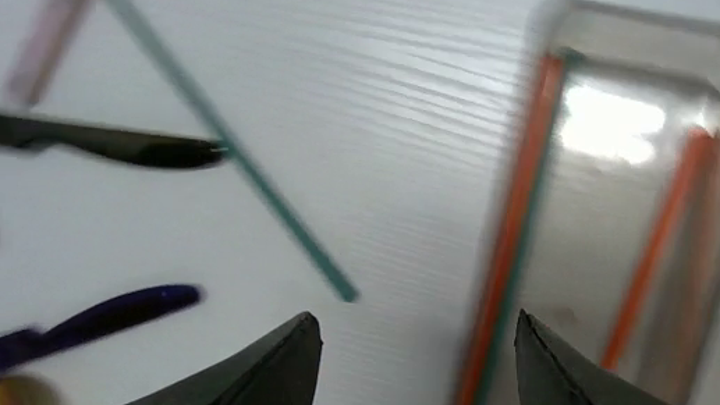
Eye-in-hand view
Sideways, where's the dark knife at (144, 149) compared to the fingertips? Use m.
0.139 m to the left, roughly.
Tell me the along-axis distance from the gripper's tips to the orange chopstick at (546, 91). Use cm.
It's 12.8 cm.
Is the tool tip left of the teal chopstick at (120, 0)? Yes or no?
no
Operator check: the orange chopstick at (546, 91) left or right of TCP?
Hmm, right.
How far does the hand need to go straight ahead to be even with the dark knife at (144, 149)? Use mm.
Around 128 mm to go.
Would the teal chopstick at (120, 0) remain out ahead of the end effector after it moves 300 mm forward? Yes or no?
no
